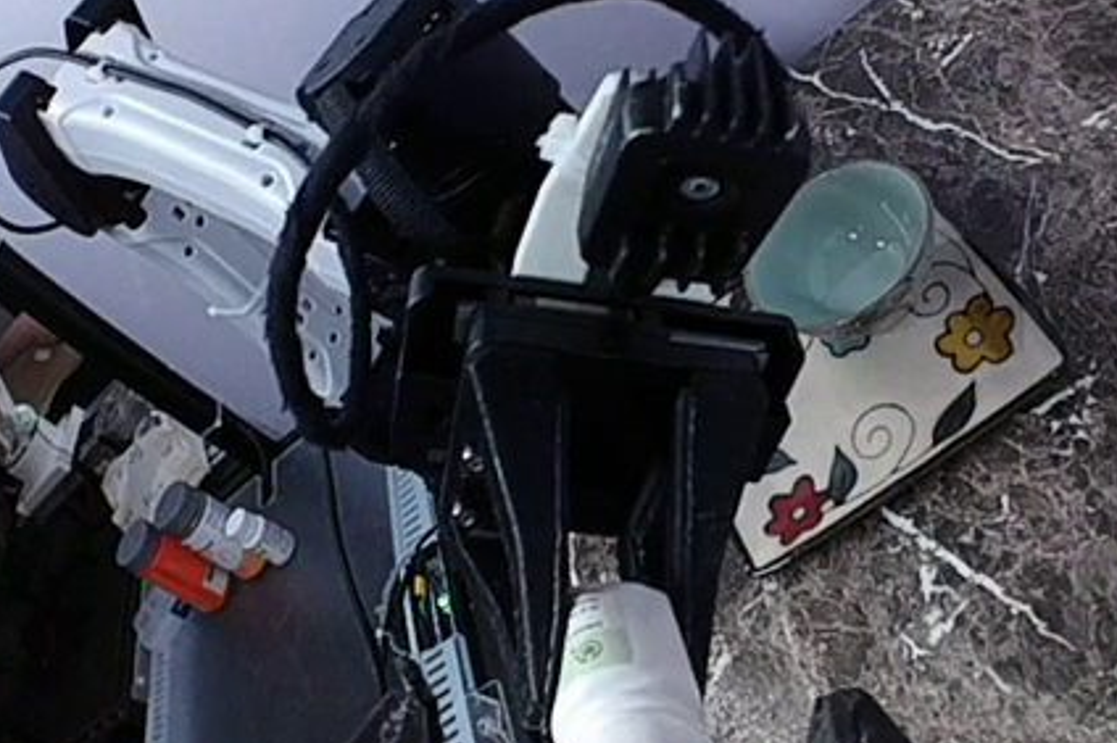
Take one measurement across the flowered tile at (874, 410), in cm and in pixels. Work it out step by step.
Actual span: about 20.5 cm
Endpoints: (738, 534), (1008, 291)
Apparent span = sqrt((1008 - 738)^2 + (534 - 291)^2) = 363 px
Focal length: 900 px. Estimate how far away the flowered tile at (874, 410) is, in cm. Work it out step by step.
Depth = focal length * actual span / apparent span = 900 * 20.5 / 363 = 50.8 cm
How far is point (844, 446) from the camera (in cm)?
49.3
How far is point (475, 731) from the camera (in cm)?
51.9
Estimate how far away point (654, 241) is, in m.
0.18
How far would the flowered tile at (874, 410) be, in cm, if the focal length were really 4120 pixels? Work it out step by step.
Depth = focal length * actual span / apparent span = 4120 * 20.5 / 363 = 232.7 cm
